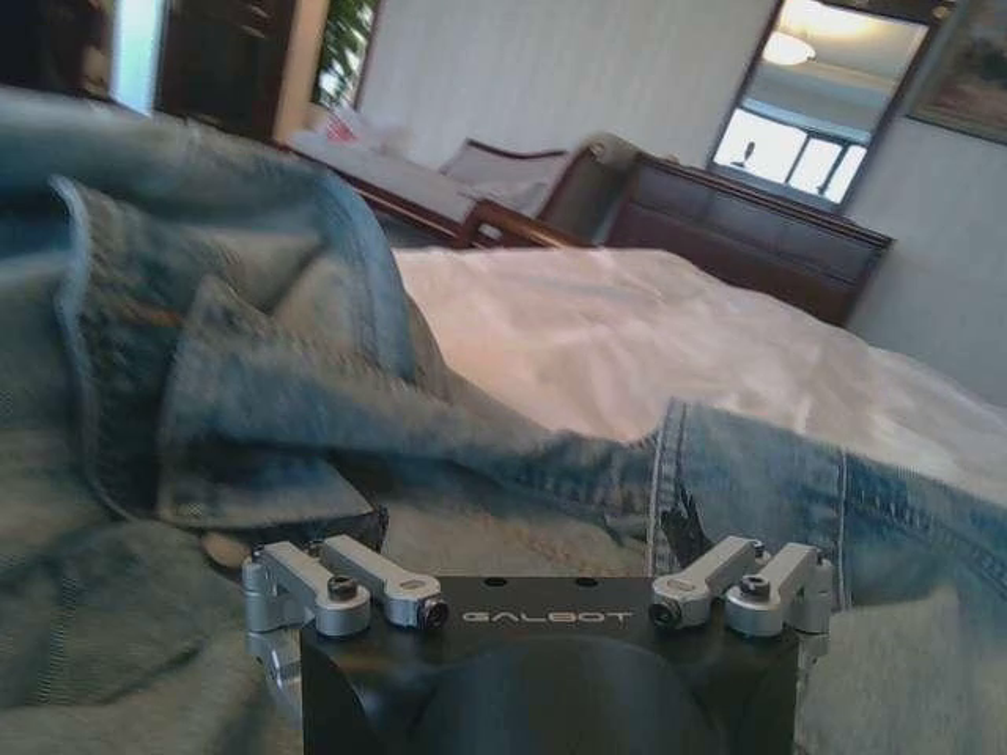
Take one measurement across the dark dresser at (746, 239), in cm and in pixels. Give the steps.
Actual span ~ 112.2 cm
Edge pixels: (623, 196), (867, 281)
Apparent span = sqrt((867 - 623)**2 + (281 - 196)**2) = 258 px
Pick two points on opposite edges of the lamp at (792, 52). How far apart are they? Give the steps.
Actual span ~ 21.2 cm
Edge pixels: (767, 44), (810, 58)
Apparent span = sqrt((810 - 767)**2 + (58 - 44)**2) = 45 px
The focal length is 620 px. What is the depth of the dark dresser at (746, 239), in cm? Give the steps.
Distance from the camera = focal length * actual span / apparent span = 620 * 112.2 / 258 = 269.6 cm
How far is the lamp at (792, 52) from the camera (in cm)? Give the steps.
Distance from the camera = focal length * actual span / apparent span = 620 * 21.2 / 45 = 292.1 cm
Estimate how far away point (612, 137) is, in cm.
277.9
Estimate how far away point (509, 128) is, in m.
3.67
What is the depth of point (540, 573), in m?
0.27
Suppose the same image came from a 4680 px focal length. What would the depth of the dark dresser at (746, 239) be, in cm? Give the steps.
Distance from the camera = focal length * actual span / apparent span = 4680 * 112.2 / 258 = 2035.3 cm
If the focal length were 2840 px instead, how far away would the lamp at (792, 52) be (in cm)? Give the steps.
Distance from the camera = focal length * actual span / apparent span = 2840 * 21.2 / 45 = 1338.0 cm
